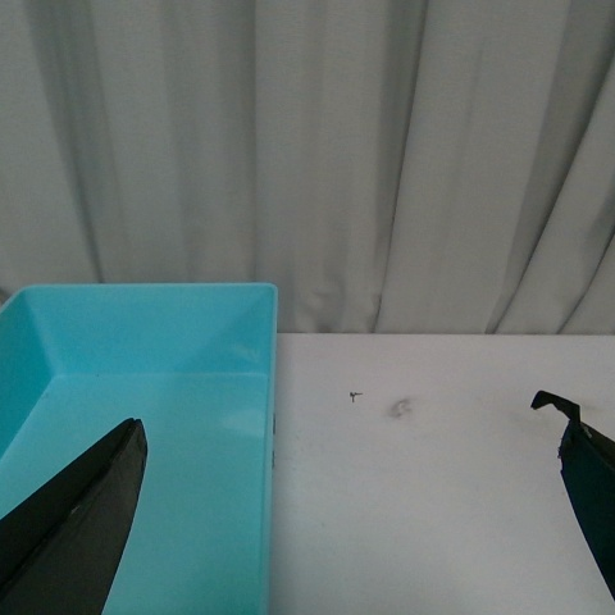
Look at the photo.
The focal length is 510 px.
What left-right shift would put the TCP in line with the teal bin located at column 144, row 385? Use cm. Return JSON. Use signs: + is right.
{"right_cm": -16.0}
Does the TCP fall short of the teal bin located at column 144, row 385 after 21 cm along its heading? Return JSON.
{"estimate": true}
